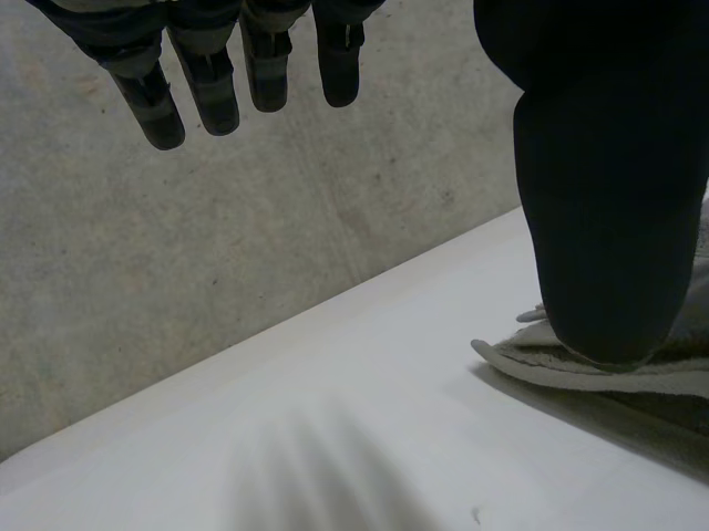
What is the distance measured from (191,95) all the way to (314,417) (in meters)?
0.499

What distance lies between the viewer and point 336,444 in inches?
12.01

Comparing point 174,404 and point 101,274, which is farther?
point 101,274

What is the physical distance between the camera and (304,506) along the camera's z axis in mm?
256

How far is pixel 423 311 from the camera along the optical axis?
490 mm

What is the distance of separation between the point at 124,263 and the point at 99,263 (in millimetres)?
32

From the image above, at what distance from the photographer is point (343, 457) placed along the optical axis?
0.288 m

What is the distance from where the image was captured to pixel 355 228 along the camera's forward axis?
2.360 ft

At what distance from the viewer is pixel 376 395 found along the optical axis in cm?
35.1

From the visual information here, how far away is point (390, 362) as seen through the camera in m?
0.399

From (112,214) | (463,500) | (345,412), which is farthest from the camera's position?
(112,214)

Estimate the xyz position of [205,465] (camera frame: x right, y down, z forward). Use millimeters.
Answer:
(-119, 156, 344)

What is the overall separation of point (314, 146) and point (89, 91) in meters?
0.315

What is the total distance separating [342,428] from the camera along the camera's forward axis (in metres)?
0.320

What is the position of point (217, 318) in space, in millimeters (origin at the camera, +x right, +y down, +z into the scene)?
(-208, 74, 654)

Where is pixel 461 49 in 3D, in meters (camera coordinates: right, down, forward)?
(0.188, -0.391, 0.766)

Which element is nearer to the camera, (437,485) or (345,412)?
(437,485)

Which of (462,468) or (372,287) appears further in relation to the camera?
(372,287)

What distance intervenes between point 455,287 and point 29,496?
0.490m

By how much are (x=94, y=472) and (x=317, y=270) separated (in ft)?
1.304

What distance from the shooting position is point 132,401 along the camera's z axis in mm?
587

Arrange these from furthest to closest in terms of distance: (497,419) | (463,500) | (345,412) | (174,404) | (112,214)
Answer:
(112,214)
(174,404)
(345,412)
(497,419)
(463,500)

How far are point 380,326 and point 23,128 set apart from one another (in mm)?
523
